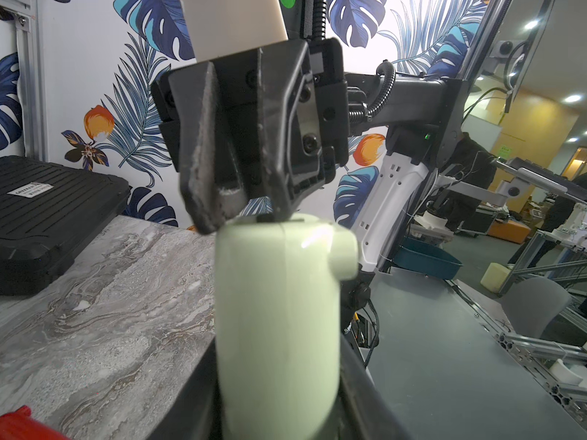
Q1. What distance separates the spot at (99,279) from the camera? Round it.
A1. The camera sees the spot at (99,279) at a depth of 43 centimeters.

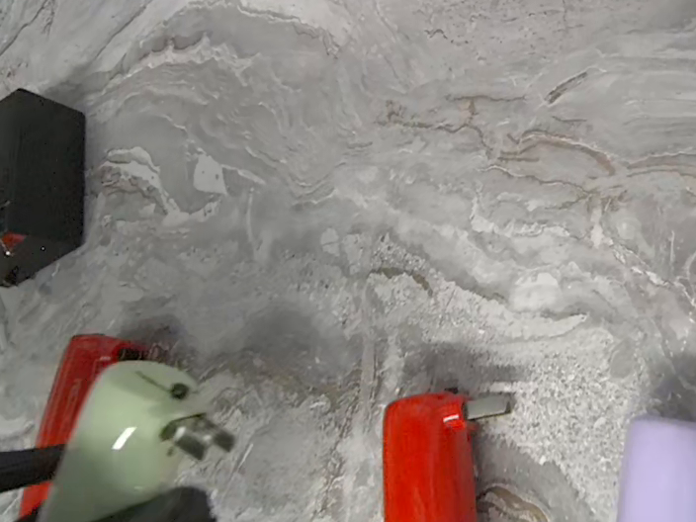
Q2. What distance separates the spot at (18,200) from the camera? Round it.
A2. The camera sees the spot at (18,200) at a depth of 48 centimeters.

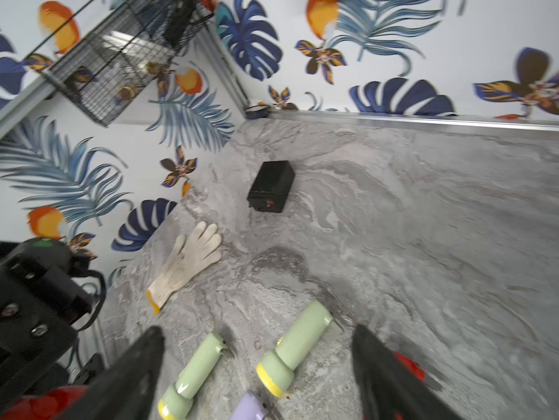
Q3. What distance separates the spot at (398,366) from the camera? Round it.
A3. The camera sees the spot at (398,366) at a depth of 8 centimeters.

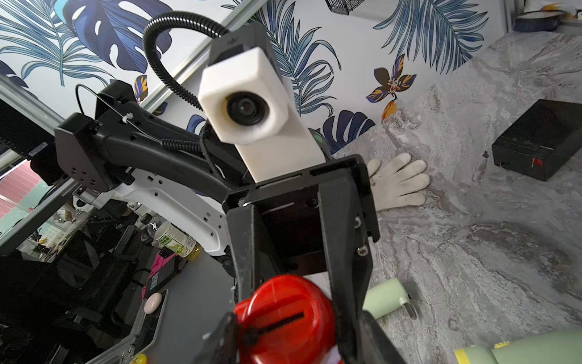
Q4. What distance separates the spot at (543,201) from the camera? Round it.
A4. The camera sees the spot at (543,201) at a depth of 32 centimeters.

